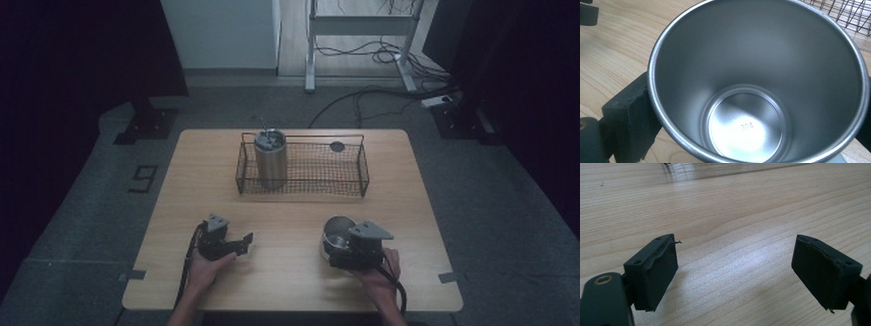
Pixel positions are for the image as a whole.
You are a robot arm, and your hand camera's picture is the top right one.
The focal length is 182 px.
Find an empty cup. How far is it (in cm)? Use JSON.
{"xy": [758, 47], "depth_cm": 10.6}
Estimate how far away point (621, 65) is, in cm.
21.1
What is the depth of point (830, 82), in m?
0.08
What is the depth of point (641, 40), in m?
0.24
